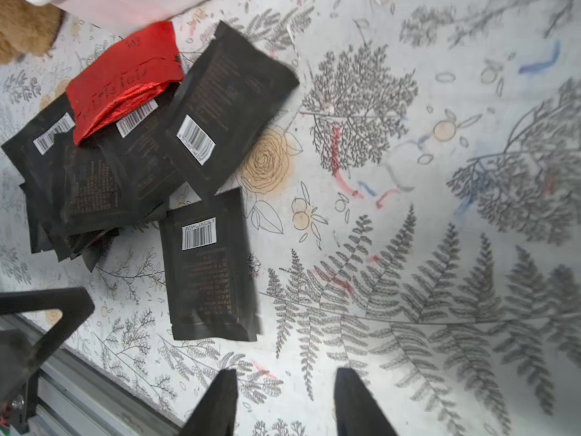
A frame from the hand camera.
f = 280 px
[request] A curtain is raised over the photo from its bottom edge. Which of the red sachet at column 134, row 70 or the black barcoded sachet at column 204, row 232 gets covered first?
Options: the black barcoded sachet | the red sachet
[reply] the black barcoded sachet
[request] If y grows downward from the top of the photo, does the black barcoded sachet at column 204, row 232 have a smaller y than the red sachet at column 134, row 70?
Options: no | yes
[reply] no
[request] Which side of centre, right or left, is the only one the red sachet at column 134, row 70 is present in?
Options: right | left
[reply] left
